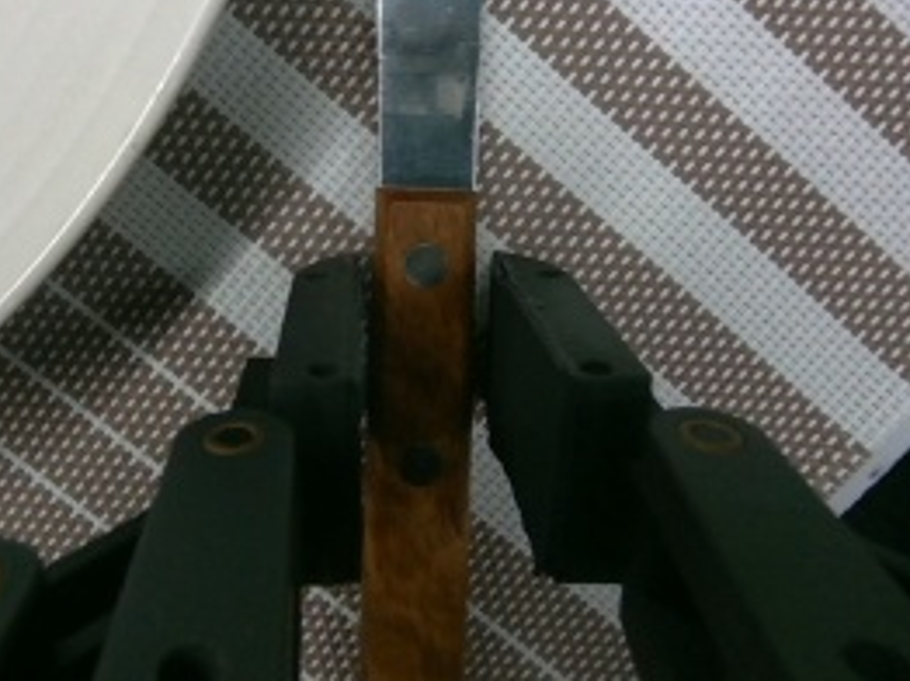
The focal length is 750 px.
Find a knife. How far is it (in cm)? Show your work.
Position in the image: (404, 519)
Edges: (373, 261), (474, 263)
Size in the image = sqrt((474 - 373)**2 + (263 - 261)**2) = 101 px
Real size ~ 1.3 cm
Distance from the camera = focal length * real size / size in the image = 750 * 1.3 / 101 = 9.7 cm
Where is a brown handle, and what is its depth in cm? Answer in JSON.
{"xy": [418, 446], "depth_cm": 9.5}
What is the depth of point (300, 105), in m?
0.107
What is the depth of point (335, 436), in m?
0.068
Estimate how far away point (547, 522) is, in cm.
7.2
